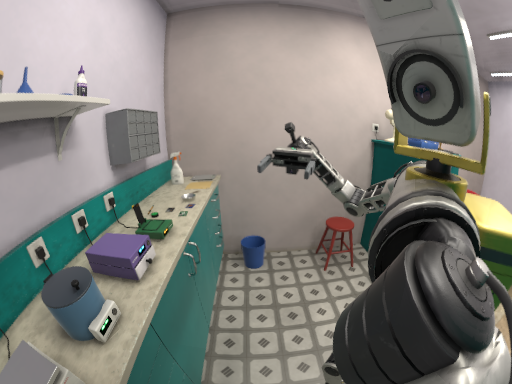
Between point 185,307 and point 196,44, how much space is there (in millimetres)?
2051

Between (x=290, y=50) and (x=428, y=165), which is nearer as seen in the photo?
(x=428, y=165)

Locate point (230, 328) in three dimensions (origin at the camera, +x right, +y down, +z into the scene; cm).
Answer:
(-18.6, 99.5, 123.9)

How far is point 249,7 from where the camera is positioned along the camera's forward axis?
1385mm

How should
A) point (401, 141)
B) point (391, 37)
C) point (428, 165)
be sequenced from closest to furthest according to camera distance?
point (391, 37) < point (428, 165) < point (401, 141)

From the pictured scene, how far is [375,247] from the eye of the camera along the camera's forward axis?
16.4 centimetres

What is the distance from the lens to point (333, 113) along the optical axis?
1747 millimetres

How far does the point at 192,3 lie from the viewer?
1261 millimetres

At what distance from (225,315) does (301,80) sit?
211.2 cm

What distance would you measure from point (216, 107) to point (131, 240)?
1452 millimetres

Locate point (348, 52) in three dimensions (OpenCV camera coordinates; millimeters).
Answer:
(925, -1395, 1544)

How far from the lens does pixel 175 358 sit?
1.762ft

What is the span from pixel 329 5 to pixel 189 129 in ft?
6.226

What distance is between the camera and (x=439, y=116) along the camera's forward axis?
0.150m

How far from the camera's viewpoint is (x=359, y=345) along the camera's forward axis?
0.257 ft

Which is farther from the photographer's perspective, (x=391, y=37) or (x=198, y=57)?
(x=198, y=57)

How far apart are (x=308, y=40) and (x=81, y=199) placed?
2.144 meters

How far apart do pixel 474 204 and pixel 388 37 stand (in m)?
0.258

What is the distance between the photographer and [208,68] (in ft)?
5.199

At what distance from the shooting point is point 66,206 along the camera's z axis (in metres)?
0.602

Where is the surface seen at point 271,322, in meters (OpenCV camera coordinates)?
(0.115, 0.970, 1.289)

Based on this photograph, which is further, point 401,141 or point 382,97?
point 382,97

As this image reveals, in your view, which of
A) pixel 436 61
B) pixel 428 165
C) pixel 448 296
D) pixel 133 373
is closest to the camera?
pixel 448 296
